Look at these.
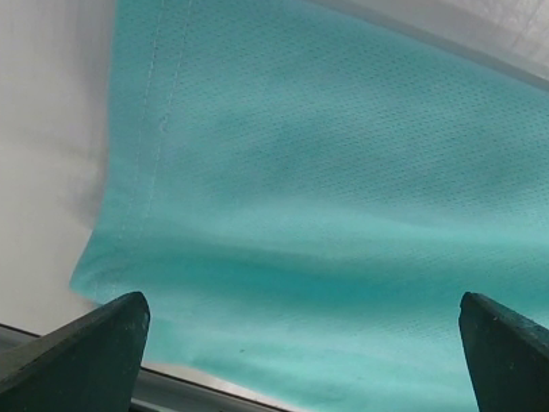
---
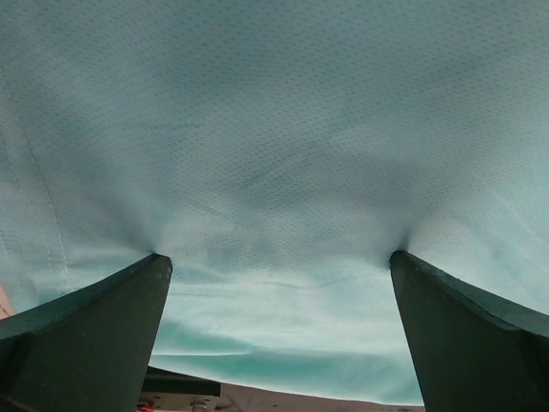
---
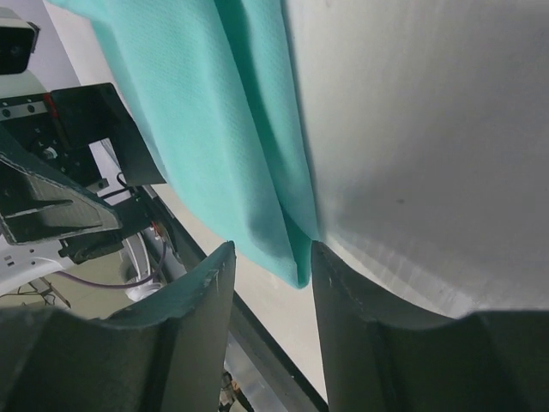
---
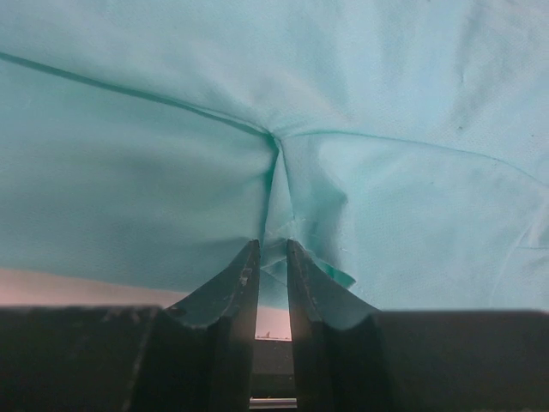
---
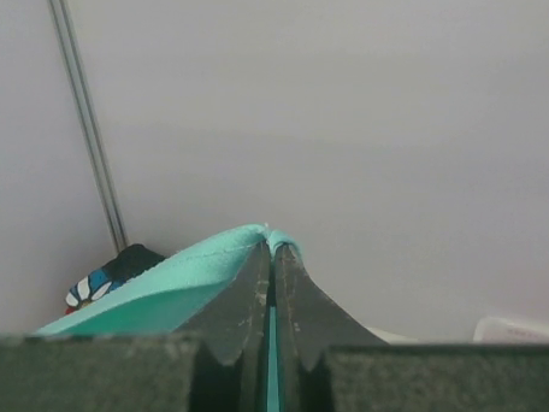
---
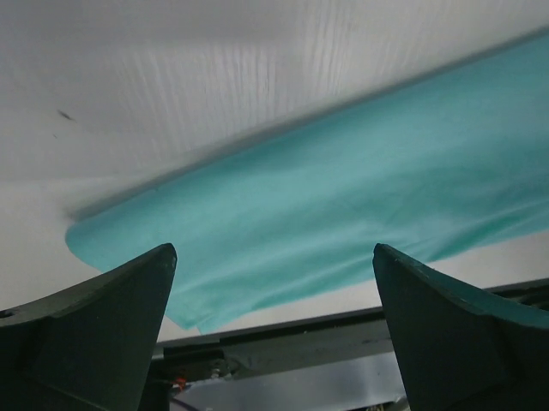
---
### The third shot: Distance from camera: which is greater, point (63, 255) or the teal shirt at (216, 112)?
I think point (63, 255).

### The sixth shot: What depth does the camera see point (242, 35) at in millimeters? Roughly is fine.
135 millimeters.

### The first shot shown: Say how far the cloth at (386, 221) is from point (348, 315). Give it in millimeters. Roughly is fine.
~41 millimeters

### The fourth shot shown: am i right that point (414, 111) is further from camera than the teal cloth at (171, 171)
yes

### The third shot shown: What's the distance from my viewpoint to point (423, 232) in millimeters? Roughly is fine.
112 millimeters, roughly.

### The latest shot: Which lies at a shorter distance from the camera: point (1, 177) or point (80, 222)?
The closer one is point (1, 177).

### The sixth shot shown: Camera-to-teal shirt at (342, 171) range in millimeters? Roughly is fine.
203 millimeters from the camera.

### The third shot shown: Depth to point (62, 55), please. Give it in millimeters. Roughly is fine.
656 millimeters from the camera.

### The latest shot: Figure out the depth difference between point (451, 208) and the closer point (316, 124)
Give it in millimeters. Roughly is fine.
Point (451, 208) is farther by 73 millimeters.

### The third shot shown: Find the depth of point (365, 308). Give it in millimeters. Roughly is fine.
78 millimeters, roughly.

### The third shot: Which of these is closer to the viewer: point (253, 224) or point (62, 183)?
Pretty sure it's point (253, 224).

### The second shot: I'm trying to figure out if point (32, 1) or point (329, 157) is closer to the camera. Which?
Point (32, 1) is nearer the lens.

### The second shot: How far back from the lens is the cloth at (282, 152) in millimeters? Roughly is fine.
About 103 millimeters.

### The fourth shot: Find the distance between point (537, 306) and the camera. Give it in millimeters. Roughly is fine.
The camera is 223 millimeters from point (537, 306).

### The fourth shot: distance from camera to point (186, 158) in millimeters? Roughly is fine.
It's roughly 148 millimeters from the lens.

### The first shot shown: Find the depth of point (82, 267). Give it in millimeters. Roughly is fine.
Roughly 187 millimeters from the viewpoint.

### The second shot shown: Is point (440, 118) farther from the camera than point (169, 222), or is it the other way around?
Point (169, 222) is further away.

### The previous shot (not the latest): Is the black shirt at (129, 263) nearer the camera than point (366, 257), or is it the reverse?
Closer: point (366, 257)

